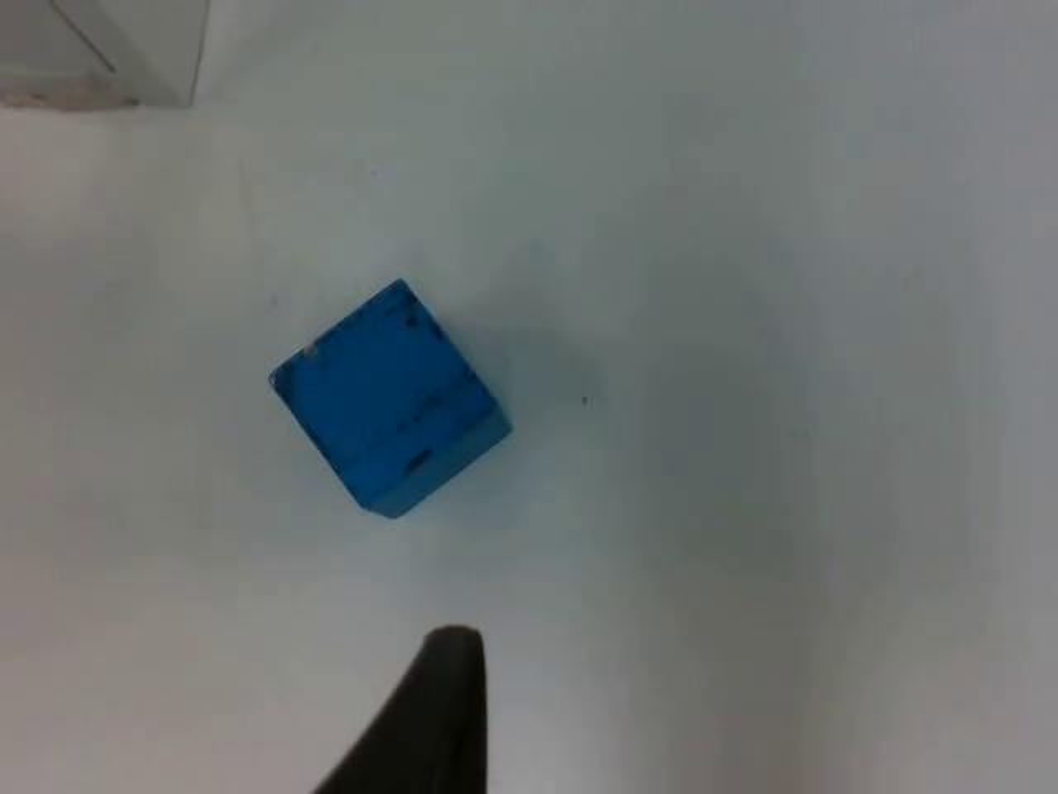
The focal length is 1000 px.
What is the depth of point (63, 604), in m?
0.334
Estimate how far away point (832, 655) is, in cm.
31.4
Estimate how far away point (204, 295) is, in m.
0.350
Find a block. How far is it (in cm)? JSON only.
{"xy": [389, 397], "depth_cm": 28.8}
